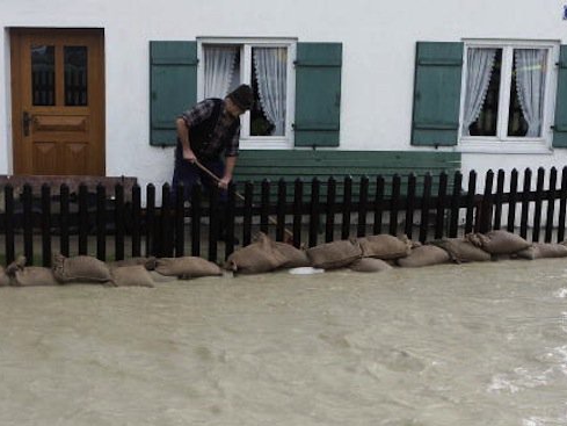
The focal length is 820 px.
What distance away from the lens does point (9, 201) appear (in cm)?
708

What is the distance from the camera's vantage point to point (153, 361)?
4.92m

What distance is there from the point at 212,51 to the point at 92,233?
119 inches

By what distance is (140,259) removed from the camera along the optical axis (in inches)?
284

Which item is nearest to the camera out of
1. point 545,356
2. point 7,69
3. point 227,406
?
point 227,406

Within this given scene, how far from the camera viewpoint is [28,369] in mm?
4711

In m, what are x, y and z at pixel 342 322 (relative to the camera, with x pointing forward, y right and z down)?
(5.85, 0.42, 0.78)

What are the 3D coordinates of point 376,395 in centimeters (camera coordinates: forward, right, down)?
(443, 50, 98)

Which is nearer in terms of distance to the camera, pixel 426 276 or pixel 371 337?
pixel 371 337

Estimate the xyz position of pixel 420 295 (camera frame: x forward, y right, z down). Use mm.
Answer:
(6693, 1110, 669)

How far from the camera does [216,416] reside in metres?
4.10

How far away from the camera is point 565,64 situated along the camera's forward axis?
9.63 m

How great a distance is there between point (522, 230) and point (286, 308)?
11.5 feet

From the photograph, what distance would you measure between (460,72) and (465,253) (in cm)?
265

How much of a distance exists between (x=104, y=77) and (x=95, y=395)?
227 inches

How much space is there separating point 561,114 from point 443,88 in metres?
1.44

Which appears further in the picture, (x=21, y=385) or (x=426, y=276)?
(x=426, y=276)

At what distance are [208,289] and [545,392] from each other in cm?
309

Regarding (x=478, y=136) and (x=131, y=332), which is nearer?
(x=131, y=332)

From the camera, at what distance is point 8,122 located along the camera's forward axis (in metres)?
9.38

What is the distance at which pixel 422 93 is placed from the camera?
9590mm

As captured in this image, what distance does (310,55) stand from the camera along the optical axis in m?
9.41

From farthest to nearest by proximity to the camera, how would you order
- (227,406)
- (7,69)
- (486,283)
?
(7,69) → (486,283) → (227,406)
